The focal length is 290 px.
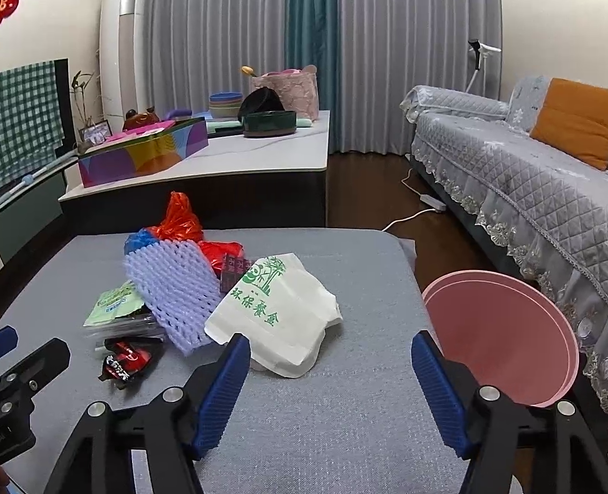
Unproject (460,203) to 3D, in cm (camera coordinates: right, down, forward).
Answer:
(61.0, -18.3, 100.2)

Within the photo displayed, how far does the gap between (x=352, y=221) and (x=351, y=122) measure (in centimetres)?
127.3

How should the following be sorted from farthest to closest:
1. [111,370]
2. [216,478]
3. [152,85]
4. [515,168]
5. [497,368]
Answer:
[152,85] → [515,168] → [497,368] → [111,370] → [216,478]

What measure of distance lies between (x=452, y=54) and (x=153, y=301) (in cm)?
248.2

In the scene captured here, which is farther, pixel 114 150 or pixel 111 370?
pixel 114 150

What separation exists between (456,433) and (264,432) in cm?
17.6

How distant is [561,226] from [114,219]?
931 millimetres

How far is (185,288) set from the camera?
27.5 cm

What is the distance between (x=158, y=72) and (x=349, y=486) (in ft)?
8.892

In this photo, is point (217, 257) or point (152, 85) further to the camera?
point (152, 85)

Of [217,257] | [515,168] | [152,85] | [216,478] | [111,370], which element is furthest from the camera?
[152,85]

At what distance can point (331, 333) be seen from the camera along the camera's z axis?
0.271 metres

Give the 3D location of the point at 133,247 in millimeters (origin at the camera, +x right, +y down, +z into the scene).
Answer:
(-228, -3, 335)

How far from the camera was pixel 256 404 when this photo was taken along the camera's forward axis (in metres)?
0.209

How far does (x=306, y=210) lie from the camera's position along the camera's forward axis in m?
0.443

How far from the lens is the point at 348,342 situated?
26.0cm

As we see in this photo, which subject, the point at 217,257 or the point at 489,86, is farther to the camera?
the point at 489,86

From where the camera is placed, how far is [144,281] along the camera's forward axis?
25.6 cm

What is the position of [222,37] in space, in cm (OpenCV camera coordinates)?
(-67.8, -164.7, 174.4)

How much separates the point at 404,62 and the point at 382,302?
2179 millimetres

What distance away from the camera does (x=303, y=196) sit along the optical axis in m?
0.432

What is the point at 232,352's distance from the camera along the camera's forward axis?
0.094 meters

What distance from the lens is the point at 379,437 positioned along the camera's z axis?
17.4cm
